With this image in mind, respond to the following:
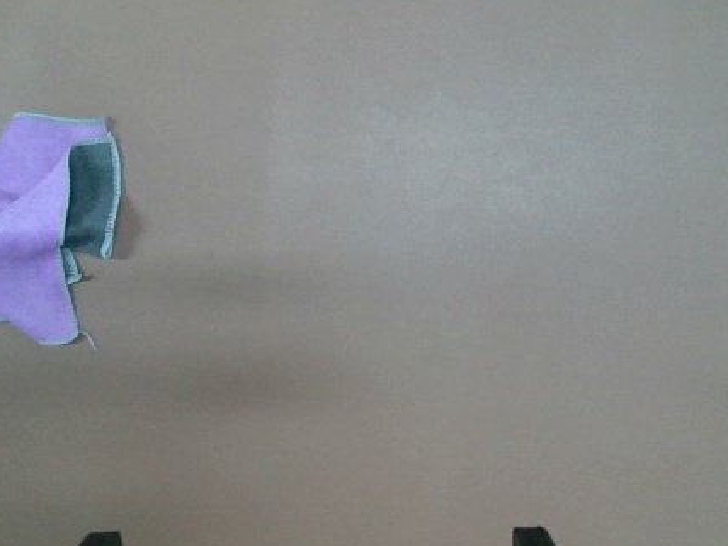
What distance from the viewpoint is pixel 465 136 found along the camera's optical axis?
0.586m

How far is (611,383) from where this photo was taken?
611 millimetres

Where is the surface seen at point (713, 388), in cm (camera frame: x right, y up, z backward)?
(33.0, -10.9, -61.4)

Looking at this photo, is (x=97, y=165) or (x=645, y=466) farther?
(x=645, y=466)

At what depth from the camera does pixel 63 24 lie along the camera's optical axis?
569 mm

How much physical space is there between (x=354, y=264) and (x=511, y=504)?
27.4 centimetres

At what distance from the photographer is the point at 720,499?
0.625 metres

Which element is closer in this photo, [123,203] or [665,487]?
[123,203]

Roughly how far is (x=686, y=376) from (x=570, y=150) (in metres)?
0.239

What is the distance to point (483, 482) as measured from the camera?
0.617 metres

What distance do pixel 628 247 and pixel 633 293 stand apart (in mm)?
43

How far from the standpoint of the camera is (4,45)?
0.569 metres

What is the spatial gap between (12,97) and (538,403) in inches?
21.42

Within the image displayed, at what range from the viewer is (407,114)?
1.913 feet

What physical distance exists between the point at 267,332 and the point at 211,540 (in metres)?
0.209

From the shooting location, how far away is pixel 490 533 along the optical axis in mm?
623

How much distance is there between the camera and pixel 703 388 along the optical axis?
2.013ft

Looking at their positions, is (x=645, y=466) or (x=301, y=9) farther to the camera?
(x=645, y=466)

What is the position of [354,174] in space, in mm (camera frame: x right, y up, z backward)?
(-8, 87, -587)

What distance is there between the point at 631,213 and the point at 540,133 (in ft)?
0.365

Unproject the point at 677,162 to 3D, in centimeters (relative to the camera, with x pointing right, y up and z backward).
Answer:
(28.2, 9.9, -59.2)
